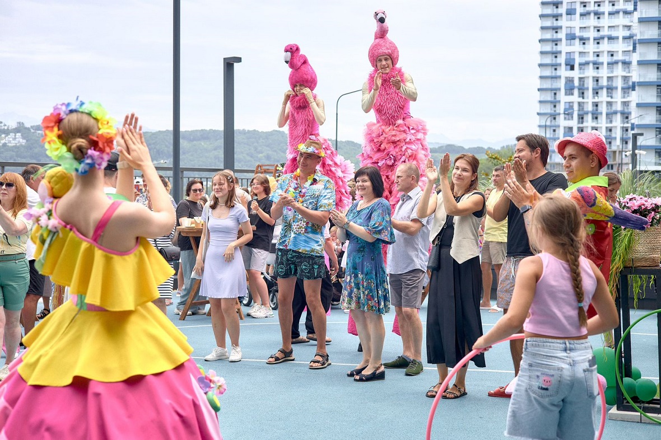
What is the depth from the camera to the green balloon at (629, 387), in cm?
444.5
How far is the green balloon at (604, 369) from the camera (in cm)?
454.3
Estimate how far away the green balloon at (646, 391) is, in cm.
441.0
